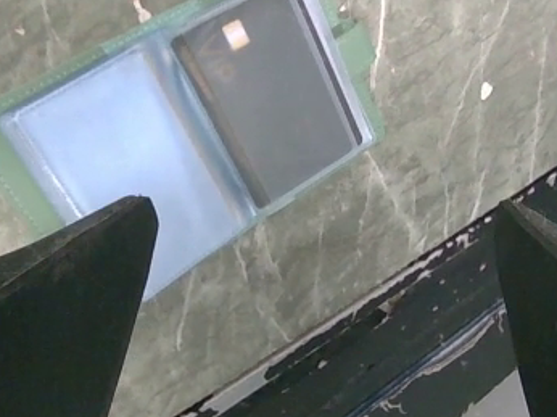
Could you tell me the width of the black VIP credit card at [255, 60], in inches? Tell me briefly.
=> 2.3 inches or so.
What's the physical length of the black VIP credit card at [255, 60], in inches? Answer in a sentence.
=> I'd say 3.3 inches.
